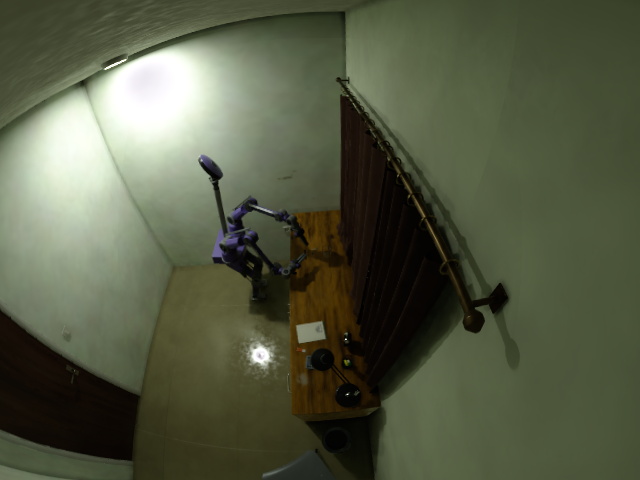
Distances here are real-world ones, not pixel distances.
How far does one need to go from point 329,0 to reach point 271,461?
3.223 metres

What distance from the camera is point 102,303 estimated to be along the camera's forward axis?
177.0 cm

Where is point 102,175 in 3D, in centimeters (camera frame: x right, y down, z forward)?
(-215.0, -63.8, 185.2)

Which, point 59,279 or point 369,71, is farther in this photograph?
point 59,279

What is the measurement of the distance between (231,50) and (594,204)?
85.82 inches

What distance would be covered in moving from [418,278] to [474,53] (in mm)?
527

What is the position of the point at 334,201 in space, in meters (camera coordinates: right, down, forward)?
(0.152, -0.402, 2.670)

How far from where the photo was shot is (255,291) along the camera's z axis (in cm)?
275.7

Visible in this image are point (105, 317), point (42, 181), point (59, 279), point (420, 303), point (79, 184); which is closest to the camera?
point (420, 303)

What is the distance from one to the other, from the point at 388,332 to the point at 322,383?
81.0cm

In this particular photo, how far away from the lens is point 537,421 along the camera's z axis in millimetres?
237

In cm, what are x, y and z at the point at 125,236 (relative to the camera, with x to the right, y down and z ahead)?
(-211.0, -3.8, 224.3)

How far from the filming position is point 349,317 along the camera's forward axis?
1.877 m

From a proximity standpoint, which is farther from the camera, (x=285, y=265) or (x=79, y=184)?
(x=285, y=265)

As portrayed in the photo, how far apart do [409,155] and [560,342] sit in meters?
0.716

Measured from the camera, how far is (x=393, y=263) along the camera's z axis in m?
0.843

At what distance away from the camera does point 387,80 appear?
88.0 centimetres

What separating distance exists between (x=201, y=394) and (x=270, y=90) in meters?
2.878

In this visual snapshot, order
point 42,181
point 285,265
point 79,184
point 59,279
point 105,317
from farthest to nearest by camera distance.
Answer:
point 285,265, point 105,317, point 79,184, point 59,279, point 42,181

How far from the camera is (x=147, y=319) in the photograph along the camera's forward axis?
247.2cm

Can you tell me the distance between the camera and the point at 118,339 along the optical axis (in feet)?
6.220

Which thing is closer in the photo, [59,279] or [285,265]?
[59,279]

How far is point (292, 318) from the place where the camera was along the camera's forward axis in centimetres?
189.0
